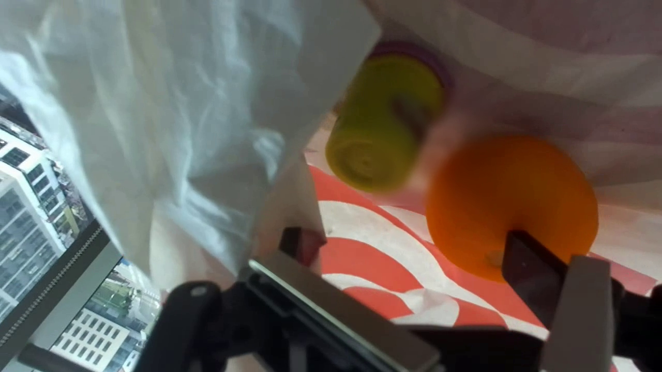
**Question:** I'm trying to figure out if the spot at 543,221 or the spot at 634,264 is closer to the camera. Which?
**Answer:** spot at 543,221

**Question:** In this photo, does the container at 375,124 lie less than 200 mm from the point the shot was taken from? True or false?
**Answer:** true

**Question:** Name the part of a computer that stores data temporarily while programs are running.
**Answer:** RAM (random-access memory)

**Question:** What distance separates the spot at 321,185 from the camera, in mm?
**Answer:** 250

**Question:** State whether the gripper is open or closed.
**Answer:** It is open.

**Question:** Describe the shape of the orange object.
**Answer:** It is round, like a ball or a piece of fruit.

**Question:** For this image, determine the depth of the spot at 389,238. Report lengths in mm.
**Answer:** 279

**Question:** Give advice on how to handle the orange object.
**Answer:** Grip it gently around its sides so that it doesn't roll away or get squashed.

